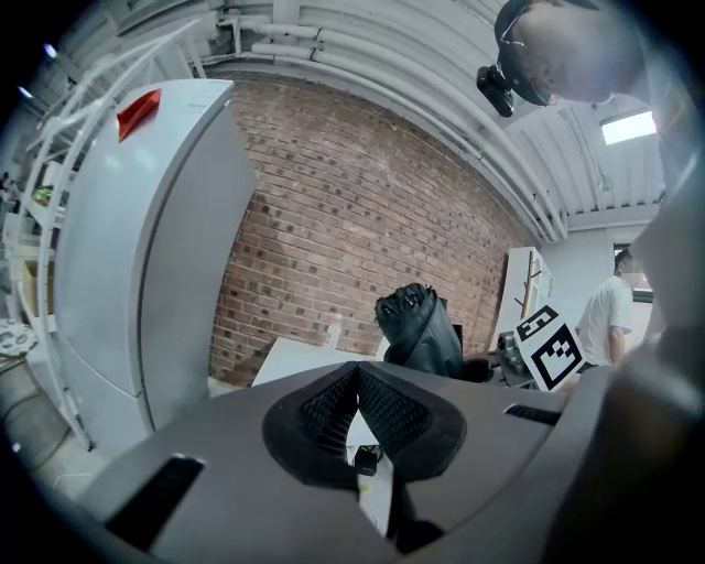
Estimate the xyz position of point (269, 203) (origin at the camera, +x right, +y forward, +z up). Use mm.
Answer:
(-458, 786, 416)

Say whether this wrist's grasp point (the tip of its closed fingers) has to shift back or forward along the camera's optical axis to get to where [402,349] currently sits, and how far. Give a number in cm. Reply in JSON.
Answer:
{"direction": "forward", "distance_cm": 6.4}

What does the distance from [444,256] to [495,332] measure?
3.176 feet

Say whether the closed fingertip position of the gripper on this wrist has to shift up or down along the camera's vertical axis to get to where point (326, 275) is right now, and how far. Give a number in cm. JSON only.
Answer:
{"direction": "up", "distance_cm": 8.1}

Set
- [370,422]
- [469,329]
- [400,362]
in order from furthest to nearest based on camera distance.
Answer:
[469,329]
[400,362]
[370,422]

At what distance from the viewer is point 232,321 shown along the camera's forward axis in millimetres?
752

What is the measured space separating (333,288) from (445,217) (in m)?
0.974

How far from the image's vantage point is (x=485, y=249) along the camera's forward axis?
4.193ft

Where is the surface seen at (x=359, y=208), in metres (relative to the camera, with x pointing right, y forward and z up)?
(0.025, 0.929, 0.423)

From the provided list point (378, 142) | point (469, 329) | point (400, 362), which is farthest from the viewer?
point (469, 329)

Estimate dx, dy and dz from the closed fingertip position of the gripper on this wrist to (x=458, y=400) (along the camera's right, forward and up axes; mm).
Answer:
(37, -54, 2)

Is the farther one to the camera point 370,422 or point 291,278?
point 291,278

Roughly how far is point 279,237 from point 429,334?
84.9 centimetres

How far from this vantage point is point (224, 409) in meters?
0.047

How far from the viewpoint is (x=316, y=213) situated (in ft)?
2.822

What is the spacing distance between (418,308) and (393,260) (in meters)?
0.850

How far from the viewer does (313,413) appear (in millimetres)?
65

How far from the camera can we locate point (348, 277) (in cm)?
92.3

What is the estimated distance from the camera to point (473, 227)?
1220 mm

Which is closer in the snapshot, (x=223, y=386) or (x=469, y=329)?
(x=223, y=386)

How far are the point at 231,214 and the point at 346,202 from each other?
59.4 centimetres

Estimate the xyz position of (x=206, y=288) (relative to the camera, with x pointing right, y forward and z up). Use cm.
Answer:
(-60.9, 55.1, -2.9)

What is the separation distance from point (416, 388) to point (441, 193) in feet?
4.628

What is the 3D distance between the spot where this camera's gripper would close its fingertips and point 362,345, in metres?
0.914

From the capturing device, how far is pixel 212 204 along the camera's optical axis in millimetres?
422

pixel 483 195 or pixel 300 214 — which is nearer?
pixel 300 214

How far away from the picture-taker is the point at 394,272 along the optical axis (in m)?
1.005
